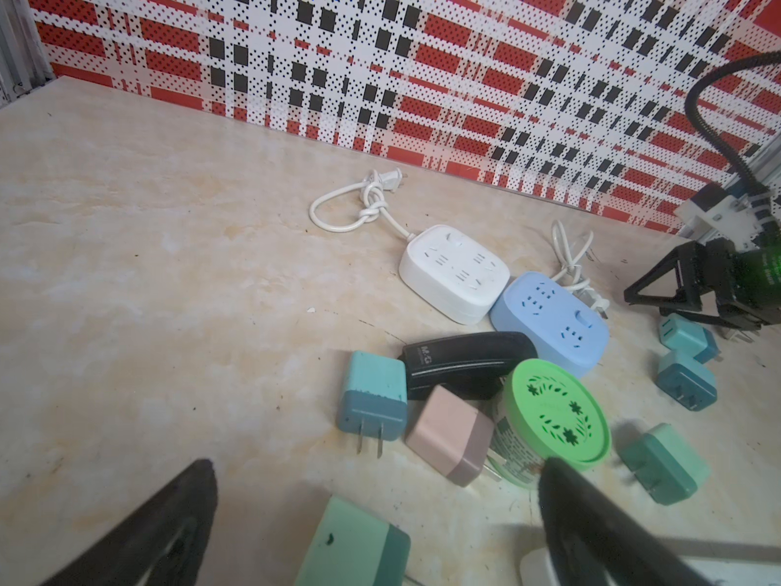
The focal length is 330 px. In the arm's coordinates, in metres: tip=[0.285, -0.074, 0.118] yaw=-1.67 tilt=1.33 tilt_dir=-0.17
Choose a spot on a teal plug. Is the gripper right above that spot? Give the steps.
Teal plug: pixel (372, 392)
Where the gripper would land: (323, 559)
Gap right in the image ~ 0.021 m
Gap up in the image ~ 0.080 m
Image right, in the arm's axes = (cos(yaw), sin(yaw)) = (cos(-1.67), sin(-1.67)) = (-0.099, -0.995)
Image up, in the arm's axes = (-sin(yaw), cos(yaw)) = (0.995, -0.099)
Move = gap right * image right + gap up * image up = 0.021 * (-0.099, -0.995) + 0.080 * (0.995, -0.099) = (0.078, -0.029) m
Target = tip + move = (0.285, -0.074) + (0.078, -0.029) = (0.363, -0.103) m
Length of the move = sqrt(0.078**2 + (-0.029)**2) = 0.083 m
Lined up (within 0.02 m)? 0.083 >= 0.02, so no
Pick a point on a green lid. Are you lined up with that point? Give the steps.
Green lid: pixel (556, 412)
Where the gripper would land: (323, 559)
Gap right in the image ~ 0.137 m
Gap up in the image ~ 0.073 m
Image right, in the arm's axes = (cos(yaw), sin(yaw)) = (cos(-1.67), sin(-1.67)) = (-0.099, -0.995)
Image up, in the arm's axes = (-sin(yaw), cos(yaw)) = (0.995, -0.099)
Move = gap right * image right + gap up * image up = 0.137 * (-0.099, -0.995) + 0.073 * (0.995, -0.099) = (0.059, -0.144) m
Target = tip + move = (0.285, -0.074) + (0.059, -0.144) = (0.344, -0.218) m
Length of the move = sqrt(0.059**2 + (-0.144)**2) = 0.156 m
Lined up (within 0.02 m)? 0.156 >= 0.02, so no
